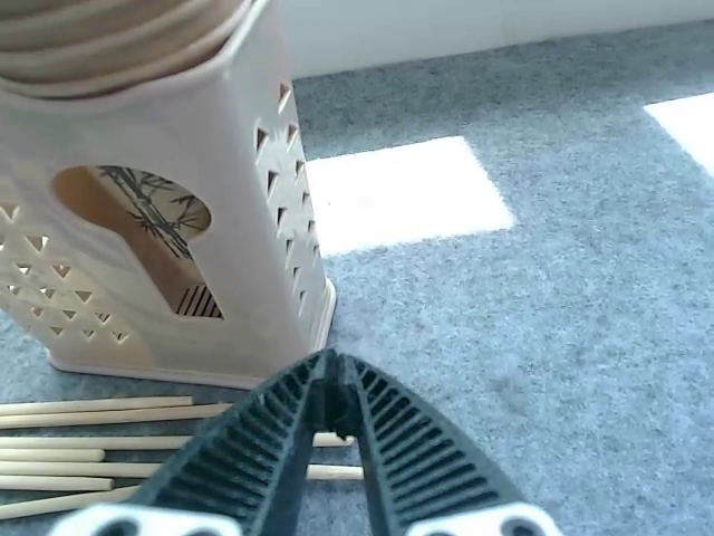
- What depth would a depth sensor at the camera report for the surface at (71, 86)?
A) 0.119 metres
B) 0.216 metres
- A) 0.119 metres
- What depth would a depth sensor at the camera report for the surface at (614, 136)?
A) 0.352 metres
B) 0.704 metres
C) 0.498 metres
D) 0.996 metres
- A) 0.352 metres
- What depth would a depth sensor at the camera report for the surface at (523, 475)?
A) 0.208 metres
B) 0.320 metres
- A) 0.208 metres
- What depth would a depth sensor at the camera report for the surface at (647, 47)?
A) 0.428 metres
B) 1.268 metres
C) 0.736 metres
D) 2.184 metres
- A) 0.428 metres
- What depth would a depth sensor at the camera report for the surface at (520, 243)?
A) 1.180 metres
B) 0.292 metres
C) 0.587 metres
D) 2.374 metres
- B) 0.292 metres
